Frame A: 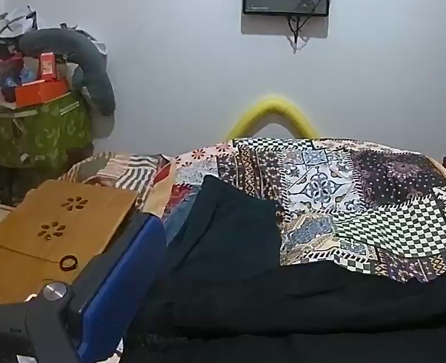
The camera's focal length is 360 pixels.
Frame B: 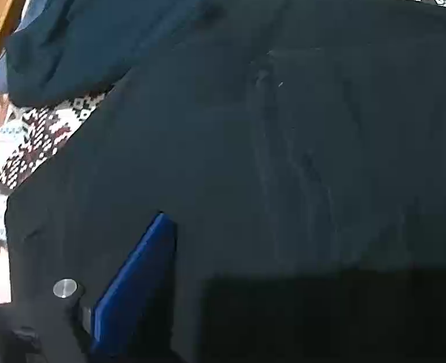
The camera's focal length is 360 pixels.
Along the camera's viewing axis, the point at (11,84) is 31.1 centimeters out.
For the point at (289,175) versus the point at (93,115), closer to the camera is the point at (289,175).
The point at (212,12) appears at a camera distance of 19.2 centimeters.
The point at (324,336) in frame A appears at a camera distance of 40.9 centimeters.
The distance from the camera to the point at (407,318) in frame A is 40.6 centimeters.
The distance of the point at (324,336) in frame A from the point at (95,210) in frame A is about 68.4 centimeters.
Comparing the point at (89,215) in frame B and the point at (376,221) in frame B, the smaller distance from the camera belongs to the point at (376,221) in frame B.
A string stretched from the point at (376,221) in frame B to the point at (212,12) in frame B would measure 14.8 centimeters.
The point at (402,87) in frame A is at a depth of 154.2 centimeters.
